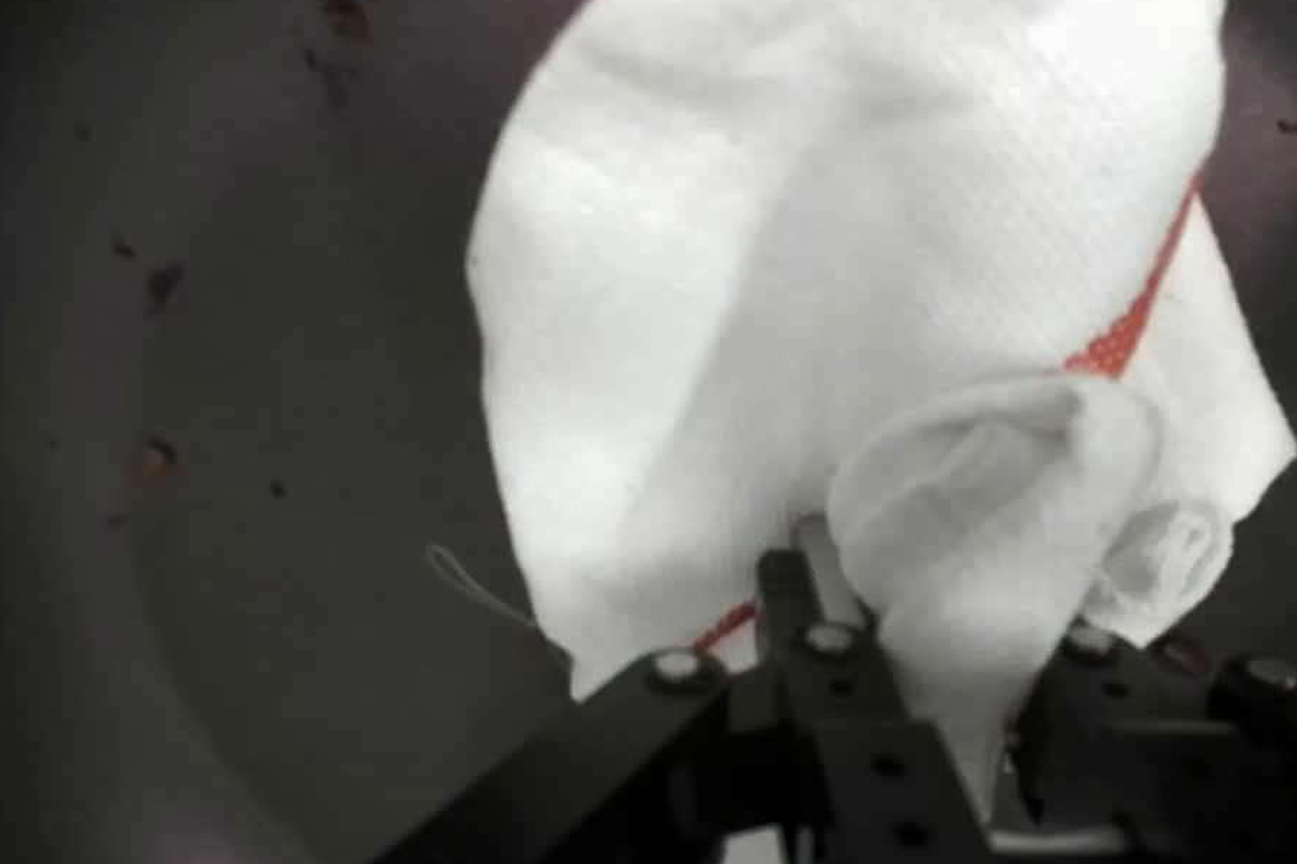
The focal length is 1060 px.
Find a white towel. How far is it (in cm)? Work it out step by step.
Position in the image: (840, 247)
Endpoints: (482, 384), (1268, 384)
Apparent size = 1268 − 482 = 786 px
True size ≈ 11.7 cm
Distance = focal length × true size ÷ apparent size = 1060 × 11.7 ÷ 786 = 15.8 cm
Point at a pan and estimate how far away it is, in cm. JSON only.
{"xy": [323, 649], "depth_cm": 20.3}
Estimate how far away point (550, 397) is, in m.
0.159
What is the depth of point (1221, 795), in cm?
9.5
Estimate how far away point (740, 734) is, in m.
0.120
